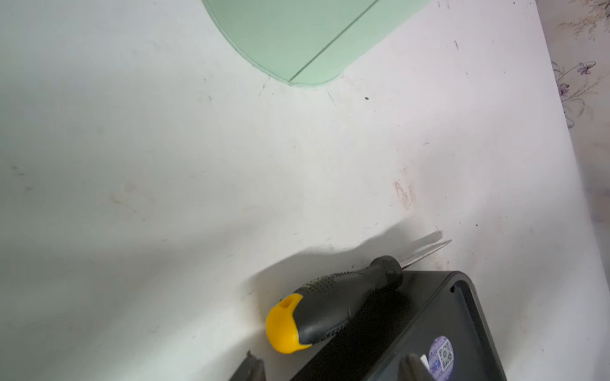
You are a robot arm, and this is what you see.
> Estimate the true distance between the screwdriver at 330,306 and pixel 563,262. In cm, please. Reply in plain English.
39.9 cm
> Pixel 548,296 or the screwdriver at 330,306, farther from camera? Reply in plain English.
The more distant is pixel 548,296.
> Given pixel 563,262 and pixel 118,211, return the one farther from the camera. Reply in plain English.
Pixel 563,262 is the farther one.
> Pixel 555,312 is how far from pixel 351,20 (cm)? Reply in plain English.
Somewhere around 40.6 cm.
> Depth reading at pixel 351,20 (cm)? Reply in plain English.
12.1 cm from the camera.
> Length of the straight line joining pixel 548,296 and pixel 496,54 (cm)? Reply in plain English.
~27.7 cm
> How far is pixel 86,135 from me, looking through this camera (cm)? Reply in plain English.
12.5 cm, roughly.
> Work out how far pixel 555,312 is from the camera's viewpoint. In cm, please. Reply in plain English.
I'd estimate 33.1 cm.
